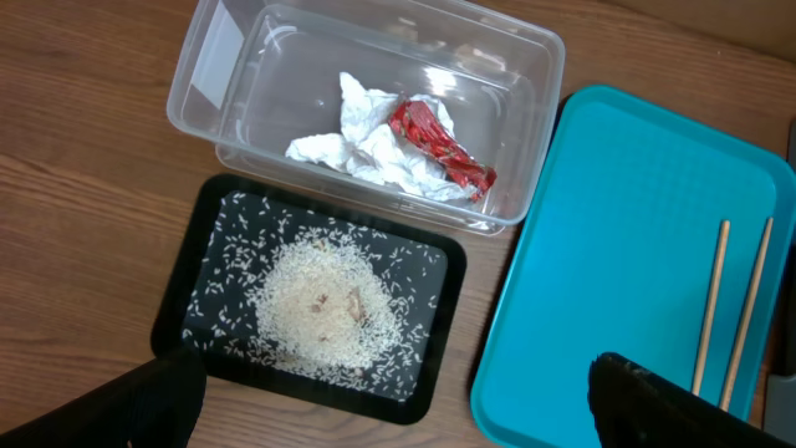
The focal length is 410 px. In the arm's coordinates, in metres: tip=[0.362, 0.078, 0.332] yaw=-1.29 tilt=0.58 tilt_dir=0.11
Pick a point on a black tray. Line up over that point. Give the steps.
Black tray: pixel (228, 188)
Where the gripper would land: (363, 292)
Gap right in the image ≈ -0.142 m
Gap up in the image ≈ 0.107 m
Image right, in the arm's axes = (cos(yaw), sin(yaw)) = (cos(-1.29), sin(-1.29)) = (0.277, -0.961)
Image up, in the arm's axes = (-sin(yaw), cos(yaw)) = (0.961, 0.277)
Move = gap right × image right + gap up × image up = -0.142 × (0.277, -0.961) + 0.107 × (0.961, 0.277) = (0.063, 0.166) m
Target = tip + move = (0.362, 0.078) + (0.063, 0.166) = (0.425, 0.244) m
Length of the move = √(0.063² + 0.166²) = 0.178 m
Lined up before moving (within 0.02 m)? 0.178 ≥ 0.02, so no
